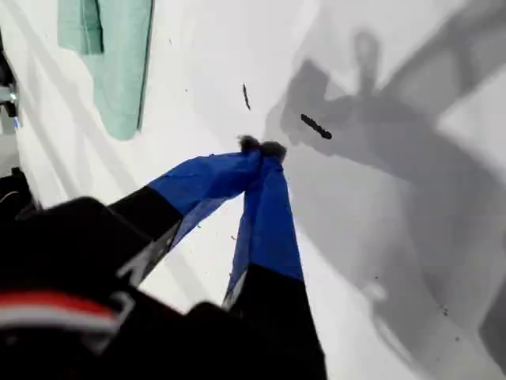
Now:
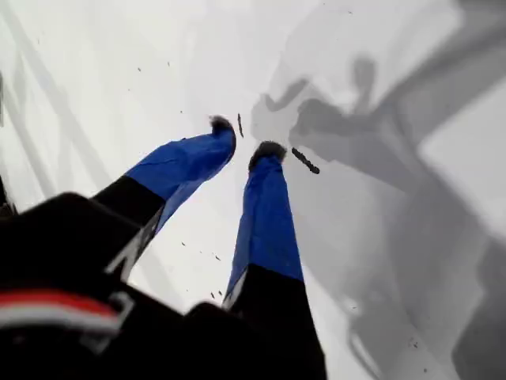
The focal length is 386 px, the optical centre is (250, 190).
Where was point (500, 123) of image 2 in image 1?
out of view
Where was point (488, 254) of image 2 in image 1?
out of view
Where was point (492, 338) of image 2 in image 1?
out of view
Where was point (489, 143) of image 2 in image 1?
out of view
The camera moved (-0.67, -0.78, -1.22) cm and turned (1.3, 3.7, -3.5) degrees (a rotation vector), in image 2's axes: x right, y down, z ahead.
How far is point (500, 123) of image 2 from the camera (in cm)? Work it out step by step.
In image 1: out of view, so can't triangulate
Estimated depth ≈ 11.9 cm
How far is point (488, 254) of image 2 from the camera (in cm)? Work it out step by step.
In image 1: out of view, so can't triangulate
Estimated depth ≈ 13.2 cm
